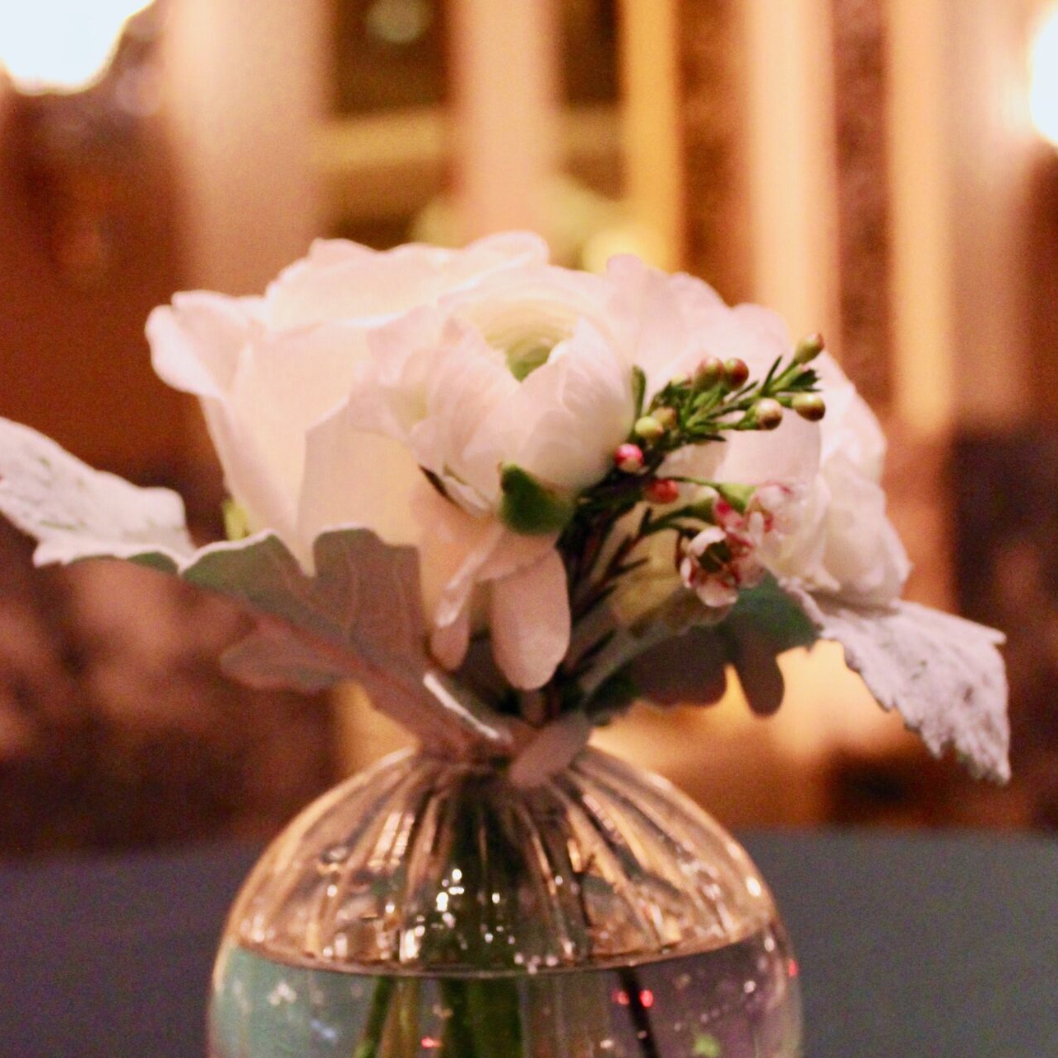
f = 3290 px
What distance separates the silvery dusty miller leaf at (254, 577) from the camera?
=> Roughly 0.524 meters from the viewpoint.
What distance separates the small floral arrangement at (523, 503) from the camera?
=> Roughly 0.516 meters from the viewpoint.
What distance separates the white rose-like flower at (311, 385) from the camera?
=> Roughly 0.539 meters from the viewpoint.
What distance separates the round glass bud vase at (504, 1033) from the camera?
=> Roughly 0.538 meters from the viewpoint.
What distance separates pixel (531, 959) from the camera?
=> Roughly 0.544 meters from the viewpoint.
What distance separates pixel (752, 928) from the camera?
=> Roughly 0.570 meters from the viewpoint.
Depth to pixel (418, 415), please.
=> Its depth is about 0.526 meters.
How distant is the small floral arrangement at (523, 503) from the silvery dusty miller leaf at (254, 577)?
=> That's roughly 0.045 meters.
